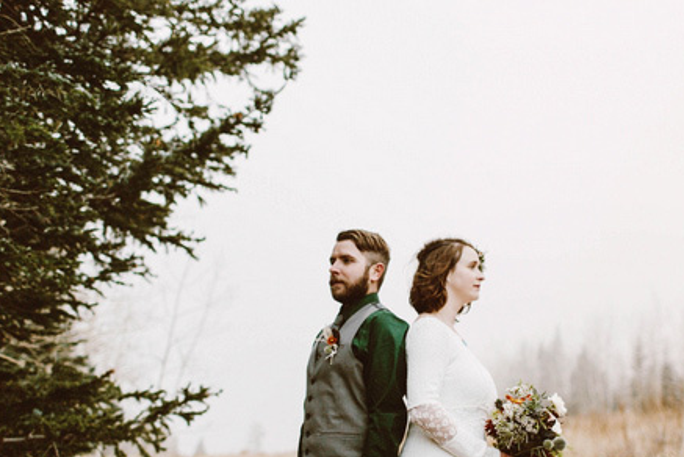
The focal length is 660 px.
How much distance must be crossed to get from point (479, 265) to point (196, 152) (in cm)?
318

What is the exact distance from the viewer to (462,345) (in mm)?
3370

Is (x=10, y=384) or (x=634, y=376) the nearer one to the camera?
(x=10, y=384)

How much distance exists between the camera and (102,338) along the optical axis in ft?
71.2

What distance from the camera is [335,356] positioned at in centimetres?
336

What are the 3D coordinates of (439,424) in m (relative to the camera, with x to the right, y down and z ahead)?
(0.45, 0.91, 2.99)

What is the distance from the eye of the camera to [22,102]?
472 centimetres

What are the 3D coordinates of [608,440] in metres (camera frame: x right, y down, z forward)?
(5.07, 4.04, 11.95)

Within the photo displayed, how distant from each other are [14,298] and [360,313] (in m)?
3.23

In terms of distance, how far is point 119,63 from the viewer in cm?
577

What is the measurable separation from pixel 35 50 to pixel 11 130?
146 centimetres

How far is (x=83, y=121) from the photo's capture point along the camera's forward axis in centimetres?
531

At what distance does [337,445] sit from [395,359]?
1.64ft

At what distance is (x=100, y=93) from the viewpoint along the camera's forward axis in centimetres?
548

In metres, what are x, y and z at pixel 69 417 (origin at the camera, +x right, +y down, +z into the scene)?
(-1.97, 1.39, 4.97)

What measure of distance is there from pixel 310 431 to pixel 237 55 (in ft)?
15.1

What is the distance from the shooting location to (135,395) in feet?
17.3

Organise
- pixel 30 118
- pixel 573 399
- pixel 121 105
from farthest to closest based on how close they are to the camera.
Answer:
pixel 573 399, pixel 121 105, pixel 30 118

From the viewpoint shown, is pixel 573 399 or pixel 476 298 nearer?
pixel 476 298

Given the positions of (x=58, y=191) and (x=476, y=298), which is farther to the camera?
(x=58, y=191)

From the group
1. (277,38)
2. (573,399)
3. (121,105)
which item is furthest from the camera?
(573,399)

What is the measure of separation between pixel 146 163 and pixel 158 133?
1.31 ft

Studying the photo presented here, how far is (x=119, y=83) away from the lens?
554 cm
